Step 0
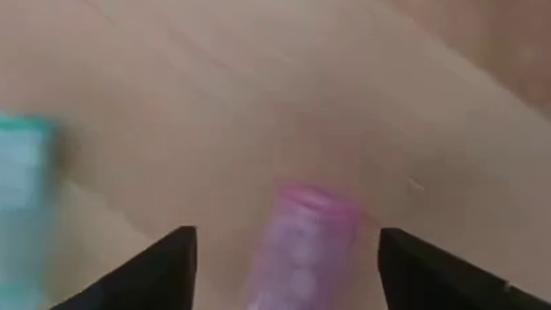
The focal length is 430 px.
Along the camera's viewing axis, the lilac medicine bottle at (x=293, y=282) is 115 millimetres out.
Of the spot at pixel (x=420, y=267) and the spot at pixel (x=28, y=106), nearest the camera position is the spot at pixel (x=420, y=267).
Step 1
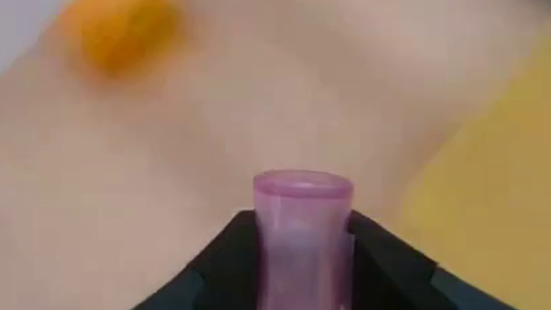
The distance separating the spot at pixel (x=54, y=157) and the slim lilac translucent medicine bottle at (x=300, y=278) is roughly 173 millimetres.
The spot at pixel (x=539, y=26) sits 262 millimetres from the camera.
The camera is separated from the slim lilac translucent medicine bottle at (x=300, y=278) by 96 millimetres.
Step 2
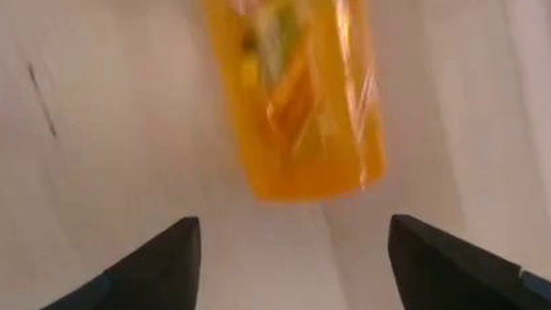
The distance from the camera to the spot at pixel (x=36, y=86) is 120 millimetres.
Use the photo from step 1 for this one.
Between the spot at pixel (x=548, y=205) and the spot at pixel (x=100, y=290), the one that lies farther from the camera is the spot at pixel (x=548, y=205).
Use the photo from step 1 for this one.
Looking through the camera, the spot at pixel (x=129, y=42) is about 224 millimetres away.
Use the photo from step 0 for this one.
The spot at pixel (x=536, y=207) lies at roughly 108 millimetres from the camera.
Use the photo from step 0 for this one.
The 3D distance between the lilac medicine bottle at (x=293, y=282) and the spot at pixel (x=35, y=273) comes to 77 millimetres.
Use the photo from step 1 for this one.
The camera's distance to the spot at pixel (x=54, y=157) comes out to 217 millimetres.
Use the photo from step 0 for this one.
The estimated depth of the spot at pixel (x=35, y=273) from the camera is 124 millimetres.
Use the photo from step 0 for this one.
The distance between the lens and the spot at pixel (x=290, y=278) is 115 millimetres.
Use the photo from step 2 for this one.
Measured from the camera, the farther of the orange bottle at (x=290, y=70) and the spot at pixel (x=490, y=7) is the spot at pixel (x=490, y=7).
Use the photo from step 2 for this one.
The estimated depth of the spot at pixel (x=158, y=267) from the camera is 76 millimetres.
